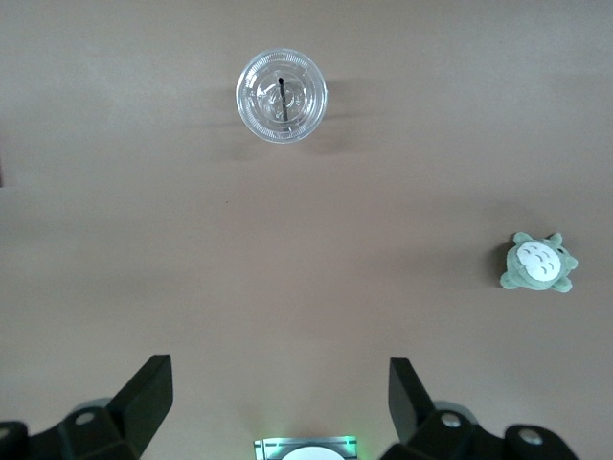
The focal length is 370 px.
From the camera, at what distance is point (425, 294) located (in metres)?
0.617

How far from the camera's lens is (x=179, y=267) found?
607 millimetres

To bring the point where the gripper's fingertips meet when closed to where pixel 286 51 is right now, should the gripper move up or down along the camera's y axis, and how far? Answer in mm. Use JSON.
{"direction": "up", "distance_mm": 250}

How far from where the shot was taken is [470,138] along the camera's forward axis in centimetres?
55.0

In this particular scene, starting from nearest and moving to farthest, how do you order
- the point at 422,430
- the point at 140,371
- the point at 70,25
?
the point at 422,430 < the point at 140,371 < the point at 70,25

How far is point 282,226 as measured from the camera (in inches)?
23.15

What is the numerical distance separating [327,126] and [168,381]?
0.462m

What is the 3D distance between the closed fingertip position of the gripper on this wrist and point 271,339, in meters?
0.497

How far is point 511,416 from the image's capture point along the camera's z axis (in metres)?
0.681

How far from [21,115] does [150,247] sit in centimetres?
26.7

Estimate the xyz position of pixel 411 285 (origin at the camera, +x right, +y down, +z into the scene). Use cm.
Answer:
(16.9, 8.9, 61.3)

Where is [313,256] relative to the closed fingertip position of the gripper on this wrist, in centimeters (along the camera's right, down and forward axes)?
(1.8, -2.0, 43.7)

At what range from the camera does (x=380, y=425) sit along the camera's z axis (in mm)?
689

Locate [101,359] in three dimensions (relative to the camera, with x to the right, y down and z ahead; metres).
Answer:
(-0.371, 0.229, 0.655)

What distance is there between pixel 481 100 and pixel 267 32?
321mm

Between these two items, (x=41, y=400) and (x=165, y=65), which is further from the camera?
(x=41, y=400)

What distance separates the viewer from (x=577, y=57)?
52.0 cm

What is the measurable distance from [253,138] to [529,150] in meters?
0.415

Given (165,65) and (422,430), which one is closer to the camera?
(422,430)

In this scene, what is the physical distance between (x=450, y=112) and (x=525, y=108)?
0.110 m

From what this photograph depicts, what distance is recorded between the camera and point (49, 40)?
1.701 feet

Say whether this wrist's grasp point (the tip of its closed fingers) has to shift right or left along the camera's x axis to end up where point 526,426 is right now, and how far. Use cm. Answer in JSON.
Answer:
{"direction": "right", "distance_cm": 7.0}

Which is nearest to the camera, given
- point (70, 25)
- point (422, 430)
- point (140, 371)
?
point (422, 430)

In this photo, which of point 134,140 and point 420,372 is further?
point 420,372

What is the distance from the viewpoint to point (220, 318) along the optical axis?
631 mm

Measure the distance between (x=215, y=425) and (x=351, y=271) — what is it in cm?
39.5

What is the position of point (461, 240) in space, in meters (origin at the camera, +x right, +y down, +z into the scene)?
(0.244, 0.014, 0.592)
